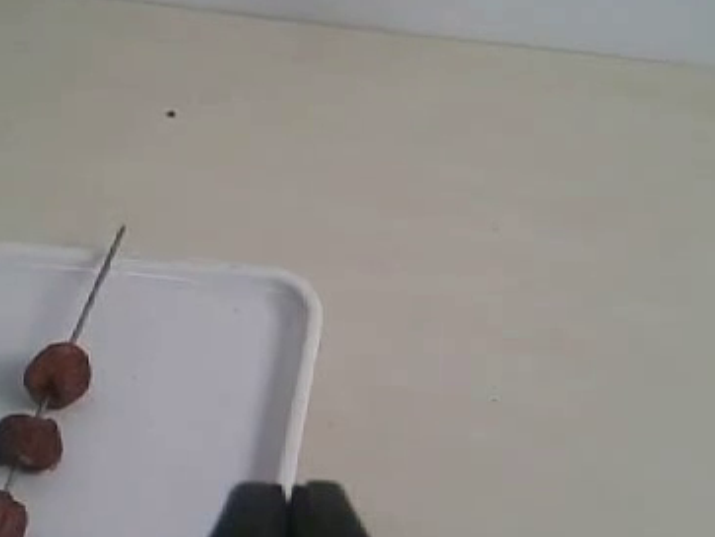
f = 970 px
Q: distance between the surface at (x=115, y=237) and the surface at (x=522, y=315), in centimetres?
Roughly 20.2 centimetres
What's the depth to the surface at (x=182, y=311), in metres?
Roughly 0.447 metres
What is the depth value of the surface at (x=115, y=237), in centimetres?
Roughly 47.9 centimetres
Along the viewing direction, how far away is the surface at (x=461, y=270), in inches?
Roughly 18.7 inches
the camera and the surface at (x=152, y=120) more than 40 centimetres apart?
Yes
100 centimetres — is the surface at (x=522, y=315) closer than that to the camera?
Yes
